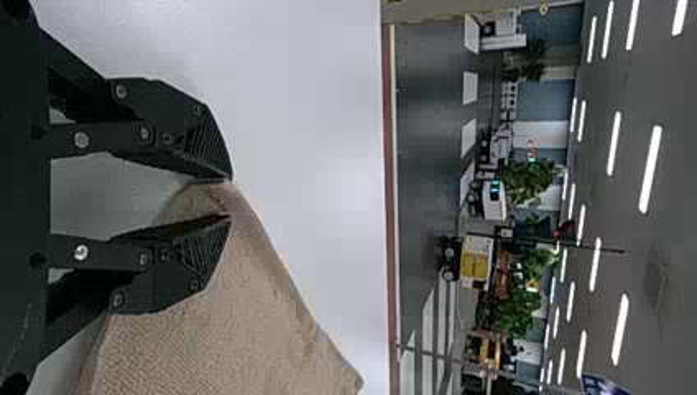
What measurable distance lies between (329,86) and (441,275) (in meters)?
5.355

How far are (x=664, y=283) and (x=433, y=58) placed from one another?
3.965 m

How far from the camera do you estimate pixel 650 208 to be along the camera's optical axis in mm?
4979

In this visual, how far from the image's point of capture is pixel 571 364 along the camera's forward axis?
918.5 centimetres

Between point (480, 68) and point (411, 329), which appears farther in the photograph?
point (480, 68)

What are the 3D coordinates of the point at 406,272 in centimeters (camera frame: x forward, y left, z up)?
(372.3, -60.7, -79.8)

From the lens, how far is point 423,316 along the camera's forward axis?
176.42 inches

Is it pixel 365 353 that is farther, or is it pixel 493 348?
pixel 493 348

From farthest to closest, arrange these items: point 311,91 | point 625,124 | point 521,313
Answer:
point 521,313 → point 625,124 → point 311,91

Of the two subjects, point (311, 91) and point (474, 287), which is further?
point (474, 287)

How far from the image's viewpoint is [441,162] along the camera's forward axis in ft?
15.898

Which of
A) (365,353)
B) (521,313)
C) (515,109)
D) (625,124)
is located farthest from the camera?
(515,109)

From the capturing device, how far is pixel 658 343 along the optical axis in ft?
14.347

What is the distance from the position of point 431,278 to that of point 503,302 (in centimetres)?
640.5

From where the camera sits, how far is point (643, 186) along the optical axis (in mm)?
5217

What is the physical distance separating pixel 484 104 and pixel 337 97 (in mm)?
9409

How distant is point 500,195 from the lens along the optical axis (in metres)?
6.972

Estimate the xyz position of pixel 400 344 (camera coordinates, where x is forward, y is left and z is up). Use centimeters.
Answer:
(335.7, -48.8, -140.7)

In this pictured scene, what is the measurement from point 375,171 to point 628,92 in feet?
26.812

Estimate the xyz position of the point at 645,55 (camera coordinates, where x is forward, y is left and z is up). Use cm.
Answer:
(579.7, -487.4, 231.5)

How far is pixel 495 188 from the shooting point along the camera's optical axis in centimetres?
709.2

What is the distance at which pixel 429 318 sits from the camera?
15.762ft

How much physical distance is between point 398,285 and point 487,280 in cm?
227.6
